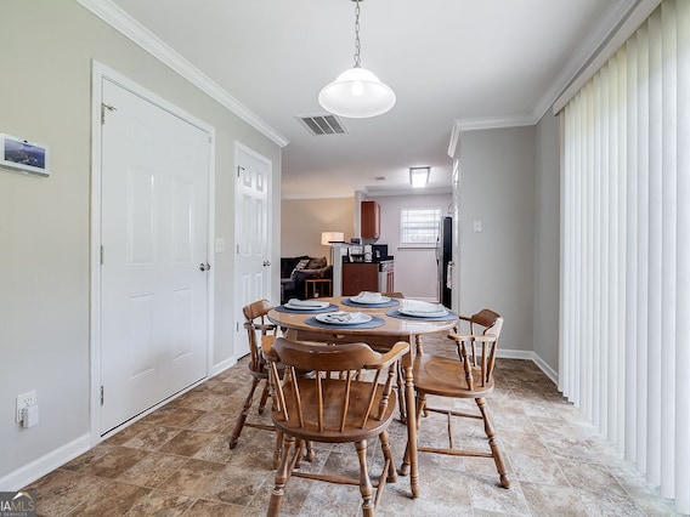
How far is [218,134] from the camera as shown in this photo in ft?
9.46

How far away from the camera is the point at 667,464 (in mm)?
1379

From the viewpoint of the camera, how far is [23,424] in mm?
1506

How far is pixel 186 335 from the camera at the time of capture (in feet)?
8.31

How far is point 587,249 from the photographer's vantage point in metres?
2.19

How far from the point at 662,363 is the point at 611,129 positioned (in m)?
1.29

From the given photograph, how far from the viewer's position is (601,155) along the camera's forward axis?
6.53 ft

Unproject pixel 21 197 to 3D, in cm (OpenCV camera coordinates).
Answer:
(-144, -27, 149)

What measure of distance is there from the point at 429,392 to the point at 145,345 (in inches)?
71.1

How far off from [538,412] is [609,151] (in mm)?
1710

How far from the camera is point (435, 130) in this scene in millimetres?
3707

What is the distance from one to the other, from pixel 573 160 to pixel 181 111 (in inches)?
113

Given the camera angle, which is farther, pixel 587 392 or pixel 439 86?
pixel 439 86

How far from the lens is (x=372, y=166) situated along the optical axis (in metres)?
5.33

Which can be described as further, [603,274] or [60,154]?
[603,274]

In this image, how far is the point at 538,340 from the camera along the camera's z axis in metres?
3.15

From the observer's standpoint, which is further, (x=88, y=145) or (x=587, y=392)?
(x=587, y=392)

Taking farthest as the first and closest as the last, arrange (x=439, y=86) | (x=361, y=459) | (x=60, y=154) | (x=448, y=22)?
1. (x=439, y=86)
2. (x=448, y=22)
3. (x=60, y=154)
4. (x=361, y=459)

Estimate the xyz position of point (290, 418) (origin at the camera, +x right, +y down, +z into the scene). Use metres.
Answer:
(-0.20, 0.59, 1.23)

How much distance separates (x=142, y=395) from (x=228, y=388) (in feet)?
2.03

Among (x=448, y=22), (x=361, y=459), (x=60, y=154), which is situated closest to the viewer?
(x=361, y=459)

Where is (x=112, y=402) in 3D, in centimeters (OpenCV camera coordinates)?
(-135, 83, 194)

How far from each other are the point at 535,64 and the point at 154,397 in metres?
3.55
